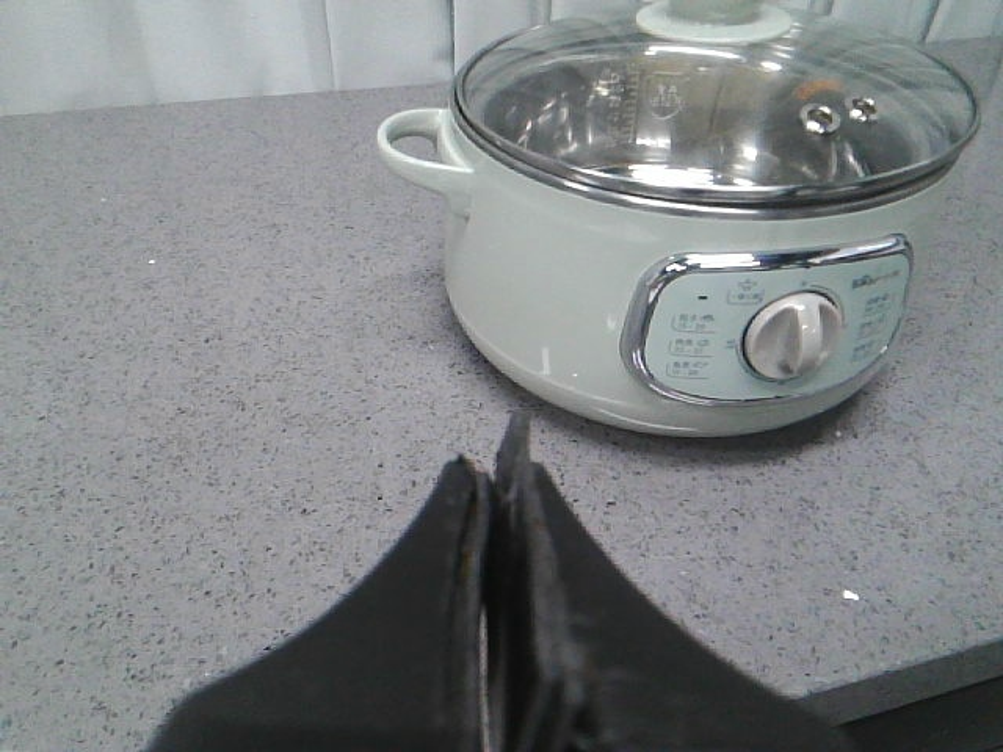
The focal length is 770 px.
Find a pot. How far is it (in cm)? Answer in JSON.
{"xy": [691, 188], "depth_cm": 28.5}
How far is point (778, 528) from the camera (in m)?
0.336
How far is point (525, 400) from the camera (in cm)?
40.1
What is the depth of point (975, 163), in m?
0.615
